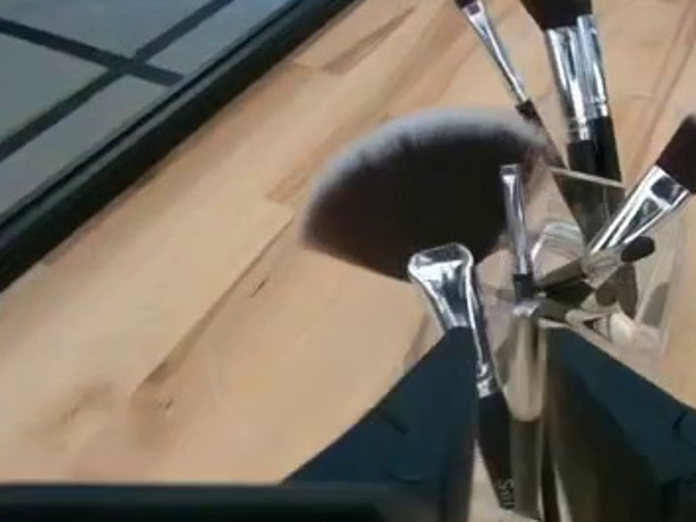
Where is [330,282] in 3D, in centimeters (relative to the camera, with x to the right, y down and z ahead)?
(-0.7, 1.0, 30.7)

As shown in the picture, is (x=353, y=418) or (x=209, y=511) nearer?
(x=209, y=511)

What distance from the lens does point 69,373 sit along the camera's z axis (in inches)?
11.55

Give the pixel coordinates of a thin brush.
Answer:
[519, 235]

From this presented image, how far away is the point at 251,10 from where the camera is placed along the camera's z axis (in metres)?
2.188

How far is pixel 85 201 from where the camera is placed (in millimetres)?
354

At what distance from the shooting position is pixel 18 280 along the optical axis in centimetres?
33.4

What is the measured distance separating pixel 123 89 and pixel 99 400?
182.8 centimetres

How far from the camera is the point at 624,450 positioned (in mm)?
65

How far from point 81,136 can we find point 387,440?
1911mm

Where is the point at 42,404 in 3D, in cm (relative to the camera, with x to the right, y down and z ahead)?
(-12.3, 5.9, 28.5)

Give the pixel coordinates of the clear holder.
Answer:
(602, 272)

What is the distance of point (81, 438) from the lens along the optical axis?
0.272m

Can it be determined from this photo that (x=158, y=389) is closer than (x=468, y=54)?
Yes

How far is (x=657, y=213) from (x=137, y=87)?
6.377 ft

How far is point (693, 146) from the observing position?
0.637 ft

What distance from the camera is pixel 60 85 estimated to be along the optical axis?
6.535 feet

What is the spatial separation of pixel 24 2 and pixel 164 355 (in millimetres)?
2493

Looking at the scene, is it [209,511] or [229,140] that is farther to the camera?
[229,140]
